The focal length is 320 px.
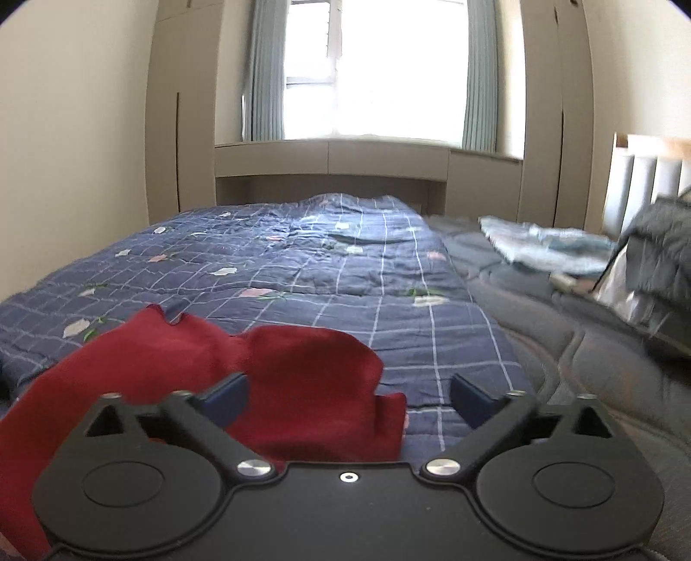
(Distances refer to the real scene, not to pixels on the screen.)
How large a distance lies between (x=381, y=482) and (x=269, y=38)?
257.0 cm

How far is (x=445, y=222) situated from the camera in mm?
1187

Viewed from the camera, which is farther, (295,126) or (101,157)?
(295,126)

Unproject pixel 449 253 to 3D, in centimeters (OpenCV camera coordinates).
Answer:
(25.5, -11.0, 79.7)

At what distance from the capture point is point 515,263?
2.349 feet

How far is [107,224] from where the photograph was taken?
1430 mm

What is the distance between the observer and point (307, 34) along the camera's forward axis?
1.857m

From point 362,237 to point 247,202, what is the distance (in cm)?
160.3

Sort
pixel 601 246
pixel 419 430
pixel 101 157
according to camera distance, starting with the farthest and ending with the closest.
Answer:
1. pixel 101 157
2. pixel 601 246
3. pixel 419 430

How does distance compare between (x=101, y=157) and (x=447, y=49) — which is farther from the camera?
(x=447, y=49)

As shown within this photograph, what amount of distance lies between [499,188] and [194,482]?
195.8 centimetres

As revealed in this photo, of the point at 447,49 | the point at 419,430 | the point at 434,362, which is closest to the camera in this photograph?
the point at 419,430

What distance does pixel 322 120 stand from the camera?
210.3cm

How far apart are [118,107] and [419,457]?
2.154 m

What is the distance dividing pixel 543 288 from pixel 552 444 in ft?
2.118

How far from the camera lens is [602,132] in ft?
4.368

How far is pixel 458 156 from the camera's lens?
161.2 centimetres

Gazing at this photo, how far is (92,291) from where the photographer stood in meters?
0.456

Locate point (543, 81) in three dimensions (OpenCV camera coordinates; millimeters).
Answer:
(1155, -1288, 1354)

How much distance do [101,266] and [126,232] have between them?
4.406 ft

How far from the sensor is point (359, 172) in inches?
66.82

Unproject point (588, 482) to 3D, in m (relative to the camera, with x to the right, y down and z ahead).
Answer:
(0.046, 0.036, 0.042)

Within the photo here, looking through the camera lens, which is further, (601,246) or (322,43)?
(322,43)
